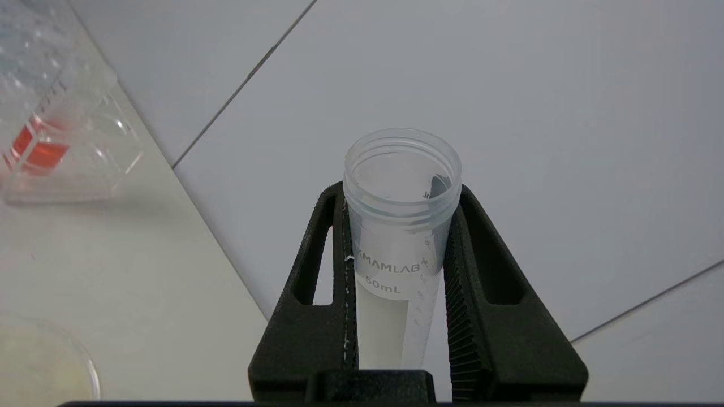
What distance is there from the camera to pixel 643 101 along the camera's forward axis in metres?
0.27

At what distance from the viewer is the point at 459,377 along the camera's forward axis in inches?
4.60

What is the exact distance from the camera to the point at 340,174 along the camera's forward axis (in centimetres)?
37.2

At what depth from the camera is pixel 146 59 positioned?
1.488 feet

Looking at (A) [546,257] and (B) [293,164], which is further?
(B) [293,164]

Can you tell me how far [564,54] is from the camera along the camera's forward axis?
0.29 metres

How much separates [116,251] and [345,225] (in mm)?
270

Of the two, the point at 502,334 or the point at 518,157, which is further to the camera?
the point at 518,157

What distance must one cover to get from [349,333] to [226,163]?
14.20 inches

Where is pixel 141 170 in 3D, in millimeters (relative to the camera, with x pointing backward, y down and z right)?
(-408, -42, -249)

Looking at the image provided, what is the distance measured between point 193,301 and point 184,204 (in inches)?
5.10

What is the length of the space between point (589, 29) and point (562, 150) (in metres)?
0.09

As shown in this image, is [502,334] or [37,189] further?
[37,189]

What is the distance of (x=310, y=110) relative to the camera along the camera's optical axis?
0.38 m

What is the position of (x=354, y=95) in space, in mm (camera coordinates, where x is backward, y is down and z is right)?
(-359, -110, -10)

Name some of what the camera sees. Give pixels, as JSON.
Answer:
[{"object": "empty clear tube", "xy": [399, 225]}]

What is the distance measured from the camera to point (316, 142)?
1.242 ft

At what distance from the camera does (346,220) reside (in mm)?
160
